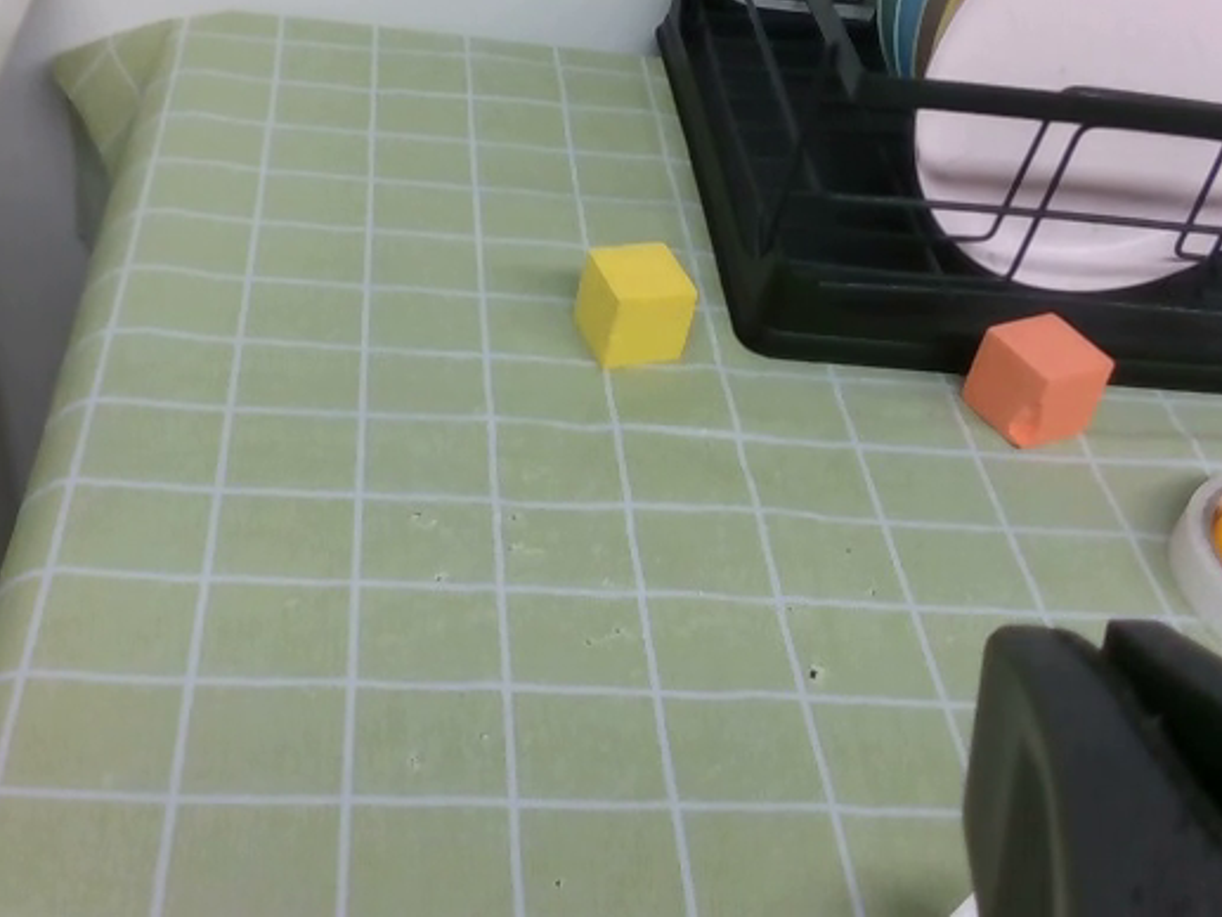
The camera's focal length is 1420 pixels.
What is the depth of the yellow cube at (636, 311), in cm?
60.0
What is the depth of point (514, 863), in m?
0.411
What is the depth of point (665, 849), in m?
0.420
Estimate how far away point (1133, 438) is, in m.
0.603
